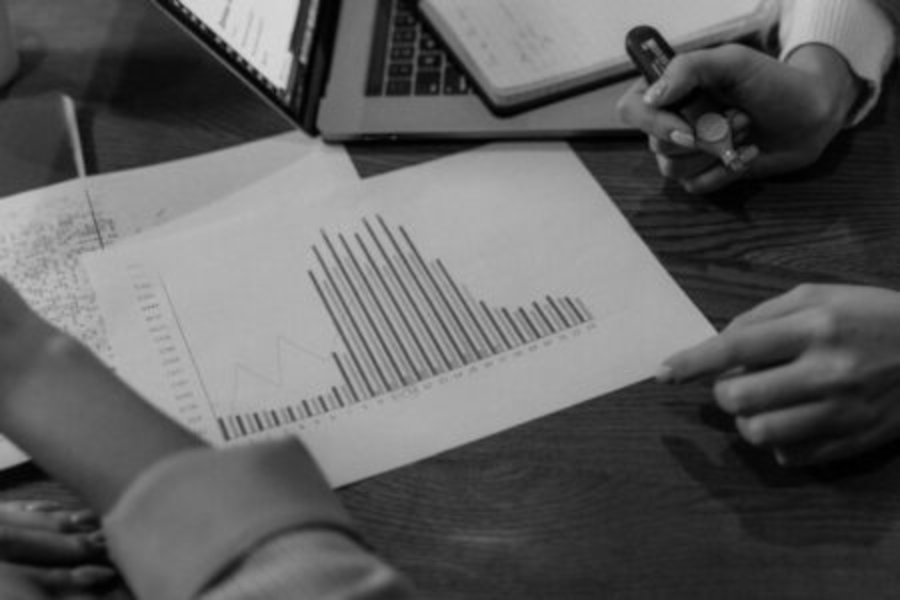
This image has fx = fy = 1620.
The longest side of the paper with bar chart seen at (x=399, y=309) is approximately 28.6 centimetres.
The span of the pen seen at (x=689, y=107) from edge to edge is 1.5 centimetres.
